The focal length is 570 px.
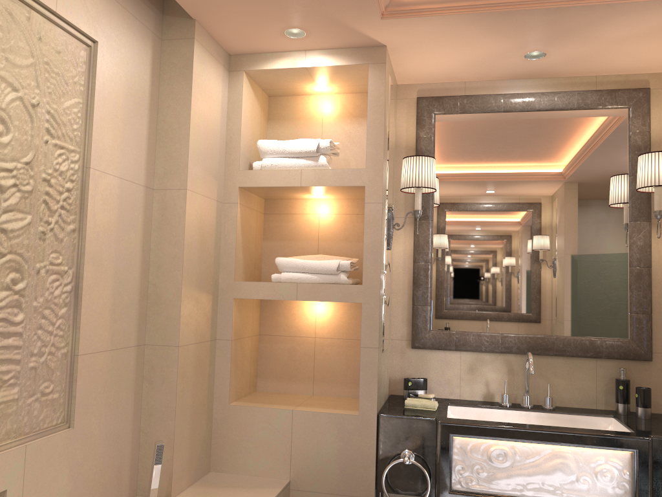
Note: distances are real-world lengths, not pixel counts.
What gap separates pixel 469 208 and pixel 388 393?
1.03 m

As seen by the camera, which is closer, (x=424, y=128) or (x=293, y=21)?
(x=293, y=21)

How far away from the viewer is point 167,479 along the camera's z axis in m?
2.28

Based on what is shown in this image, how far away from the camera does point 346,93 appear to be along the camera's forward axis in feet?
9.90

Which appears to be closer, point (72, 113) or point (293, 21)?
point (72, 113)

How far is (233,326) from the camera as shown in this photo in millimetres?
2666

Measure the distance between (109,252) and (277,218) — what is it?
110cm

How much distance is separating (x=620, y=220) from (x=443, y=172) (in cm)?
88

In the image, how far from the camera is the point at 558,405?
9.17ft

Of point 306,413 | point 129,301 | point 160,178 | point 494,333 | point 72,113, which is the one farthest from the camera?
point 494,333

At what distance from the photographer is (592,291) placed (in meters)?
2.78

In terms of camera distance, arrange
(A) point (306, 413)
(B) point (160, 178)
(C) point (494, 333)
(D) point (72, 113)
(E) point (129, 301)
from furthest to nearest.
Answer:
1. (C) point (494, 333)
2. (A) point (306, 413)
3. (B) point (160, 178)
4. (E) point (129, 301)
5. (D) point (72, 113)

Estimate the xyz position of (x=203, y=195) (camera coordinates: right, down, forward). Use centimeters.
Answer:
(-56, -23, 251)

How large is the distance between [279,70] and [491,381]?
1845mm

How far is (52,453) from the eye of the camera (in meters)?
1.81

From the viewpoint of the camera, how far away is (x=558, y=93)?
9.43ft

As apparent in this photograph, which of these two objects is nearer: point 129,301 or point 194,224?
point 129,301

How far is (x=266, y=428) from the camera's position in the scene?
259 centimetres

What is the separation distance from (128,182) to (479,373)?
6.19 ft

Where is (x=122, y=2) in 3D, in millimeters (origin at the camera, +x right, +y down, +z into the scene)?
(-781, -921, 2147)

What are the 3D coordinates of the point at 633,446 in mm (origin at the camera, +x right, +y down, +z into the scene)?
(1174, 768, 2221)

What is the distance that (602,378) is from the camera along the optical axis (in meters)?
2.76

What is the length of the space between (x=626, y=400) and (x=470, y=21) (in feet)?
6.00
